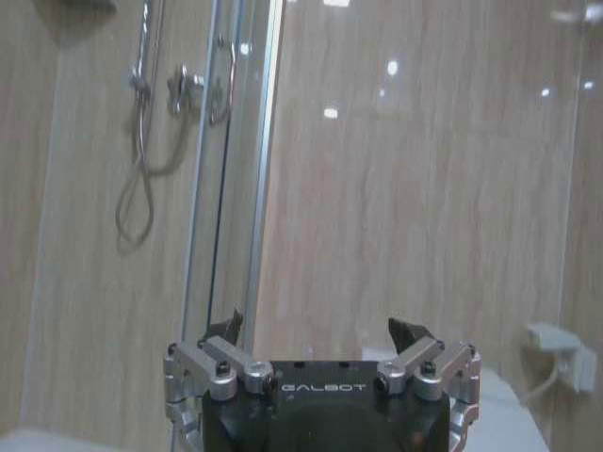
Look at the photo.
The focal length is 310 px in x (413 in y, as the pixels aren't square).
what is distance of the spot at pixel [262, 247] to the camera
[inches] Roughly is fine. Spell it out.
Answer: forty-two inches
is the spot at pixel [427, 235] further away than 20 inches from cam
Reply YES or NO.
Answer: YES
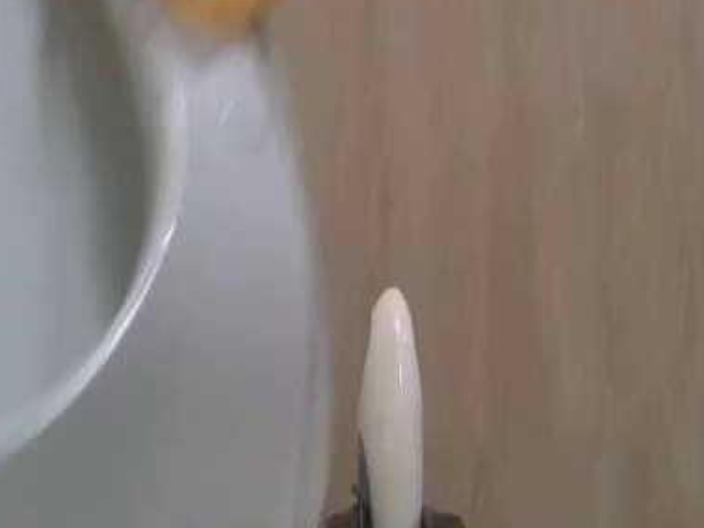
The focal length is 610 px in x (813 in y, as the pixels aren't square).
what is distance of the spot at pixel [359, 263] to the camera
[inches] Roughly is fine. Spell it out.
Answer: twenty-three inches
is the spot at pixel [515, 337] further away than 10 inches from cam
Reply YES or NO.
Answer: YES
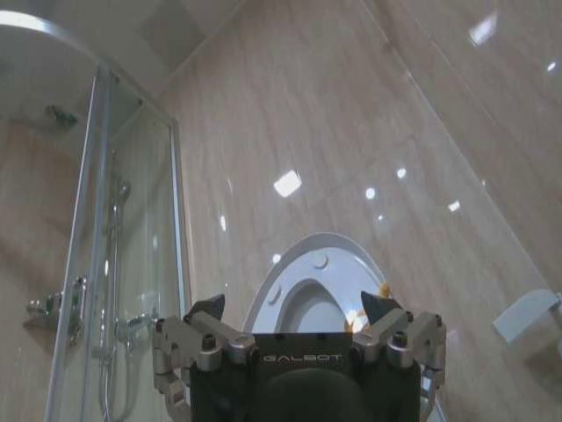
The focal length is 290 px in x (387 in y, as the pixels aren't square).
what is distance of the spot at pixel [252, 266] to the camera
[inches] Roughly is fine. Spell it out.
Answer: forty-three inches
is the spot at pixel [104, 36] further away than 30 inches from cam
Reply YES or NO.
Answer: YES
